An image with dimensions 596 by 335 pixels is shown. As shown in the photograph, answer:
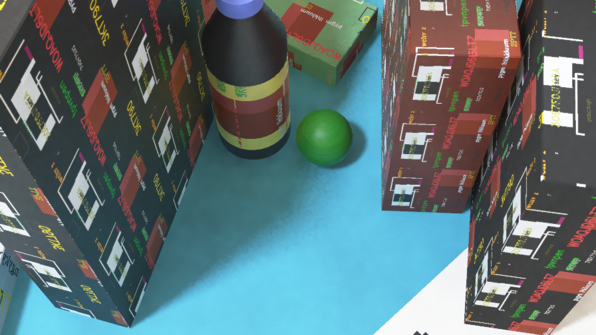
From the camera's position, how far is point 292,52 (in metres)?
0.631

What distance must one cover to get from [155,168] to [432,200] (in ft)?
0.647

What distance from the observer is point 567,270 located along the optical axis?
1.436 feet

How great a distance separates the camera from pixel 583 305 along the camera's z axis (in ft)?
1.791

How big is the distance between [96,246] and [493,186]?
0.792 feet

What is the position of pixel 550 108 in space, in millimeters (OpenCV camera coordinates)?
(121, -29, 378)

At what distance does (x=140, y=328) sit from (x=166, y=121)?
0.476 ft

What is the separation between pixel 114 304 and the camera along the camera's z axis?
1.632ft

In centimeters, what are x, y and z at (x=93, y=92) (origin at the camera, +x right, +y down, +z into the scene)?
(-10.2, -3.7, 39.2)

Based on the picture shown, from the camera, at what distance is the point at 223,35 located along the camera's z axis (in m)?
0.495

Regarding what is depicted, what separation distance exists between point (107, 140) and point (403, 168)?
0.659 ft

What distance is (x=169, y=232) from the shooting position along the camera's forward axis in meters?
0.577

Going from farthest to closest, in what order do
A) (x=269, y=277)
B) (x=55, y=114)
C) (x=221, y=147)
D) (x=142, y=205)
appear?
1. (x=221, y=147)
2. (x=269, y=277)
3. (x=142, y=205)
4. (x=55, y=114)

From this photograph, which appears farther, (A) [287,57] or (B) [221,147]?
(B) [221,147]

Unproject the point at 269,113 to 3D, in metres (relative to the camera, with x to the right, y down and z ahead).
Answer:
(-0.020, -0.038, 0.557)

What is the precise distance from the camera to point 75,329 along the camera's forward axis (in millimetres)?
542

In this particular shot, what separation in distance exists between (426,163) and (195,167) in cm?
18.3

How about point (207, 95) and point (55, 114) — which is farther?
point (207, 95)

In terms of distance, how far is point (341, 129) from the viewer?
0.572m

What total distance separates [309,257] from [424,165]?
10.9 centimetres

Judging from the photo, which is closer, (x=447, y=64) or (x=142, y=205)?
(x=447, y=64)

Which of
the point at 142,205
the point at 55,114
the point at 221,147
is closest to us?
the point at 55,114

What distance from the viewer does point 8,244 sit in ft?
1.478
